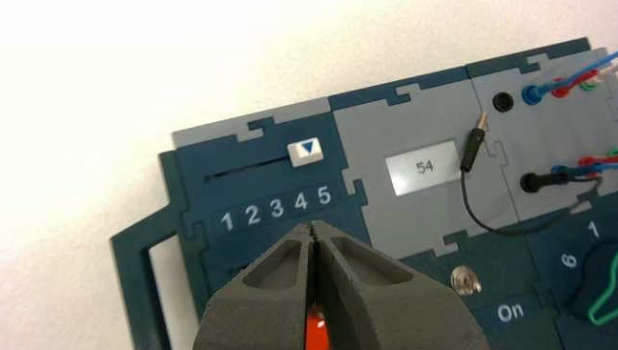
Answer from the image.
point [288, 7] depth: 359 millimeters
distance from camera to the top slider: 238 millimeters
